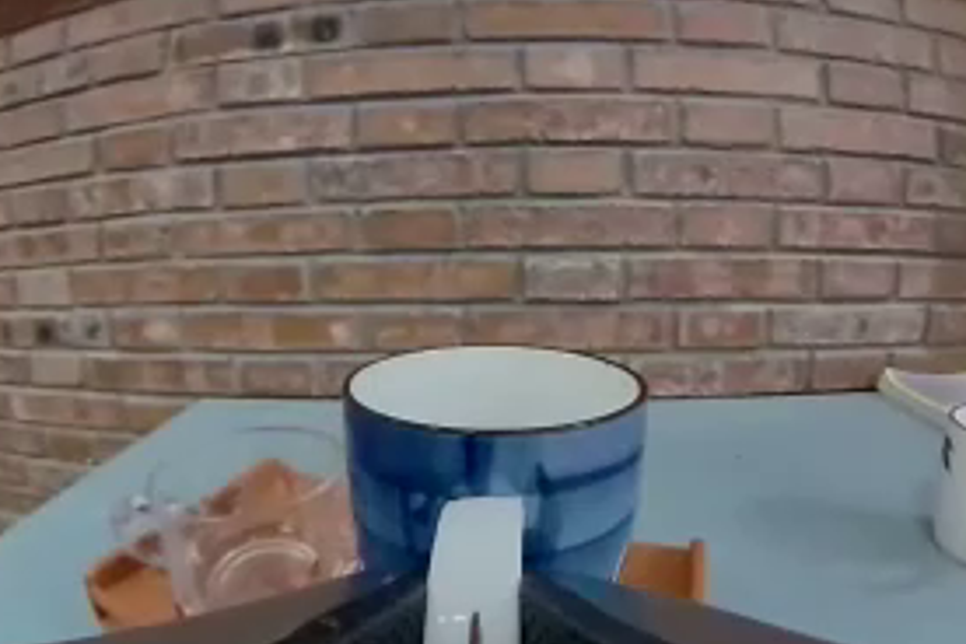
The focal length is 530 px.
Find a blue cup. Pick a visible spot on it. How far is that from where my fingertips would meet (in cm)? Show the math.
Where the fingertips would meet: pixel (442, 567), depth ≈ 10.7 cm
Blue cup: pixel (579, 453), depth ≈ 11.1 cm
Ahead = object depth - fingertip depth = 11.1 - 10.7 = 0.4 cm
Right of the fingertips ≈ 2.9 cm
Down from the fingertips ≈ -2.4 cm
Straight-line distance = √(ahead² + right² + down²) = √(0.4² + 2.9² + (-2.4)²) = 3.8 cm
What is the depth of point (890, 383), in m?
0.556
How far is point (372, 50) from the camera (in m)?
0.549
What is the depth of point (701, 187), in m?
0.555
